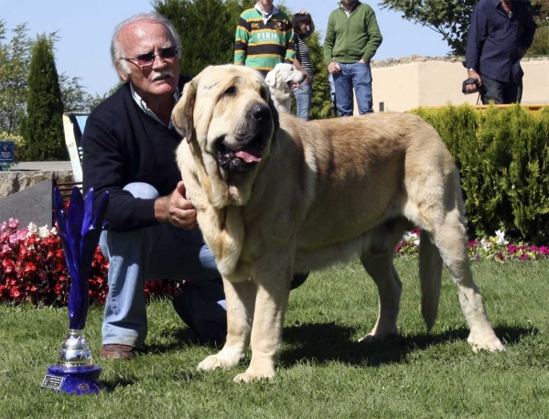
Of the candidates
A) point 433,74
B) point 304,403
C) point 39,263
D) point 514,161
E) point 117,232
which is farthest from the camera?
point 433,74

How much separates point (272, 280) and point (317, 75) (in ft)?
52.1

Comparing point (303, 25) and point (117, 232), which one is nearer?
point (117, 232)

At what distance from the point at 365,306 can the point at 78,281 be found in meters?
2.72

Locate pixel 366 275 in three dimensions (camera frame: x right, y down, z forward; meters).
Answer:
(0.79, 0.57, 6.84)

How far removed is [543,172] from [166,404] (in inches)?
212

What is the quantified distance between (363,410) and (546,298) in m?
2.93

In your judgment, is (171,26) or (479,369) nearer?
(479,369)

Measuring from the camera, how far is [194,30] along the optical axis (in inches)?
670

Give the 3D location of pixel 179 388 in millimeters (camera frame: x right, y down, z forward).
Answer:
(-444, 838, 3736)

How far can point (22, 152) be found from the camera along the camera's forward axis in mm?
16406

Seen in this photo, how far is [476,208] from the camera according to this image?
8.02m

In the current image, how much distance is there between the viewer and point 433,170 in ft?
14.9

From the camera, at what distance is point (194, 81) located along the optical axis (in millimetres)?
3789

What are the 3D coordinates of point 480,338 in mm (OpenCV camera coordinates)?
(1166, 726, 4504)

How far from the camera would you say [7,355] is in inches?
175

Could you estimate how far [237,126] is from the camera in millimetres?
3596

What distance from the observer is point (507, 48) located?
9.34 m

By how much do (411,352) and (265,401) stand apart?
48.0 inches

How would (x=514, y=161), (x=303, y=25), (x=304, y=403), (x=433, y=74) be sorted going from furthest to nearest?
(x=433, y=74)
(x=303, y=25)
(x=514, y=161)
(x=304, y=403)

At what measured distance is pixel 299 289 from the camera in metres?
6.34

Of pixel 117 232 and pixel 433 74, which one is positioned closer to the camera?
pixel 117 232

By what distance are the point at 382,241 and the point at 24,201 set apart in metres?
3.30
